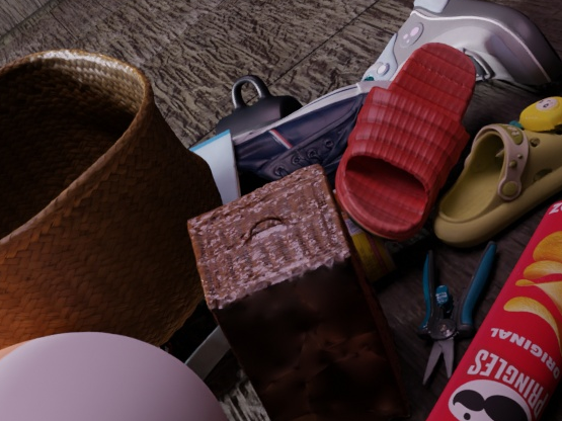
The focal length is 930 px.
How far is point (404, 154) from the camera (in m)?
0.841
